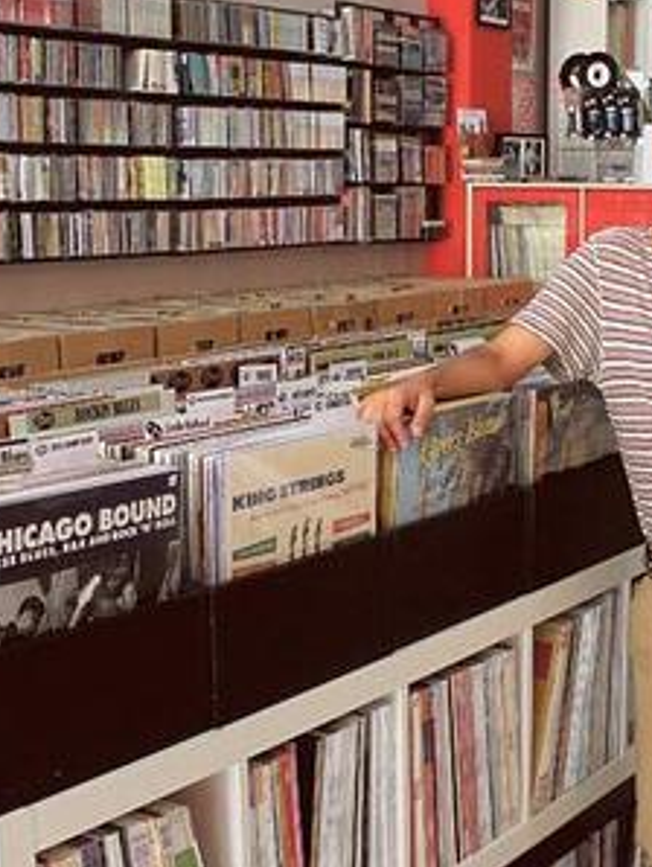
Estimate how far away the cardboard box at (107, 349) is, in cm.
492.8
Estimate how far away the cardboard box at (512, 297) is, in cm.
701.2
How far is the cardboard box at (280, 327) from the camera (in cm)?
561.5
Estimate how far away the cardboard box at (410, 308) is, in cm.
637.1
